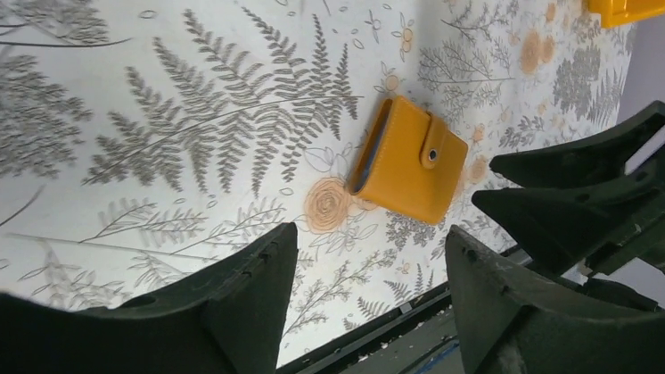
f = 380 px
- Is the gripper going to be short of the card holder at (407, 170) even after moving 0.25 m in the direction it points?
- nope
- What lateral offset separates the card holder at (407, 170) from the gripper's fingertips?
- It's 27 mm to the right.
